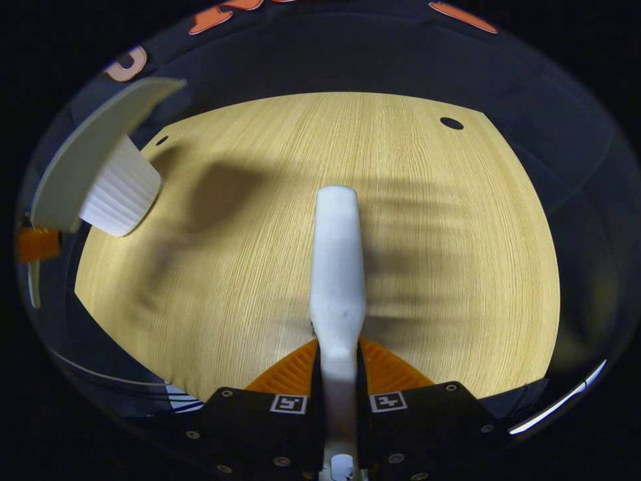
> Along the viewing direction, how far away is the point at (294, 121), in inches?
12.3 inches.
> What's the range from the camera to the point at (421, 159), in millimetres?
239 millimetres.
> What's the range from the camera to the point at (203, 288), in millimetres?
208 millimetres.
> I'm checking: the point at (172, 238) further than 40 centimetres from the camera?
No.
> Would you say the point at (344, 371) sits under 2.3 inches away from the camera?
No.
